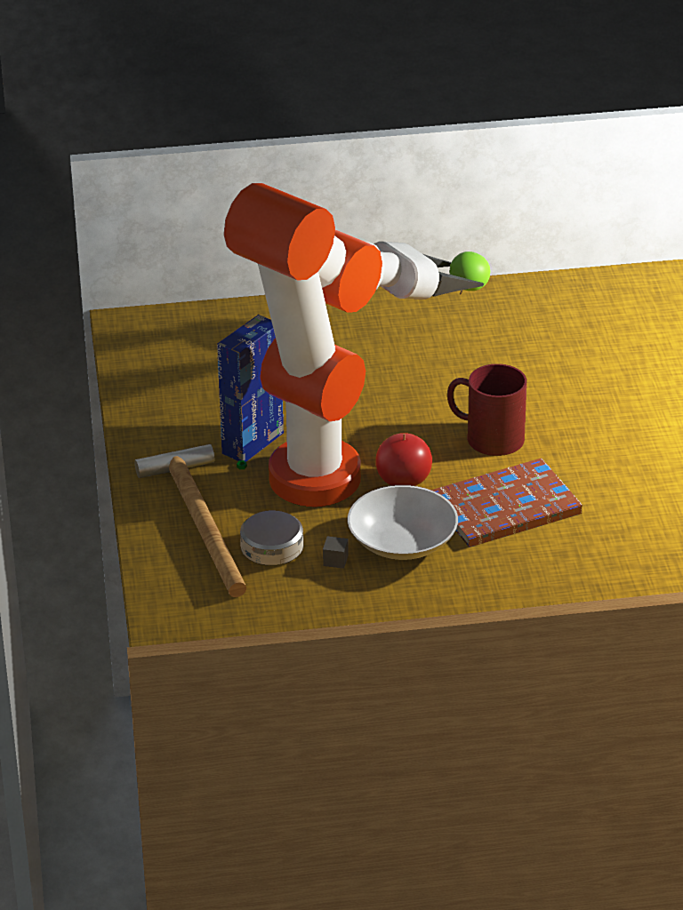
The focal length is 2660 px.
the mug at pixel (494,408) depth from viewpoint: 374 centimeters
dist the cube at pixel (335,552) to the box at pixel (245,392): 29 centimeters
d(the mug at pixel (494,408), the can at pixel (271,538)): 39 centimeters
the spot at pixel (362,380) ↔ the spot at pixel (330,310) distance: 47 centimeters
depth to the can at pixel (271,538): 359 centimeters
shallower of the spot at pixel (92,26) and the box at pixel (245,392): the box at pixel (245,392)
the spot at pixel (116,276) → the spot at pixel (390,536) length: 71 centimeters
